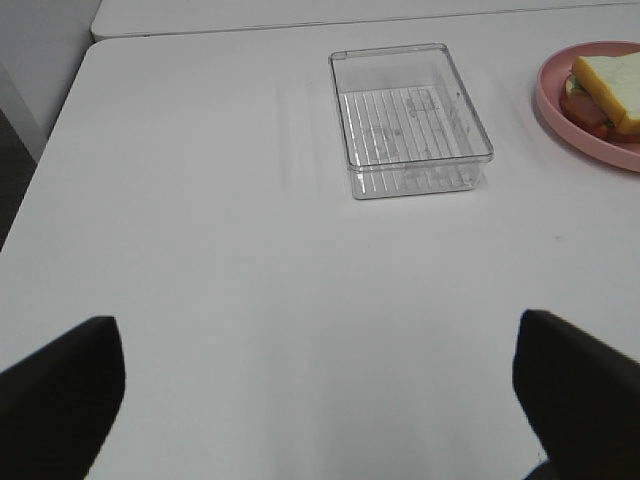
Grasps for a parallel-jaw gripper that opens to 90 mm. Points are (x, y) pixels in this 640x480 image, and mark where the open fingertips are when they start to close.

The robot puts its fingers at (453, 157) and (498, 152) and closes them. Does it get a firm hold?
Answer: No

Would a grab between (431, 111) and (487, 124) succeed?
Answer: Yes

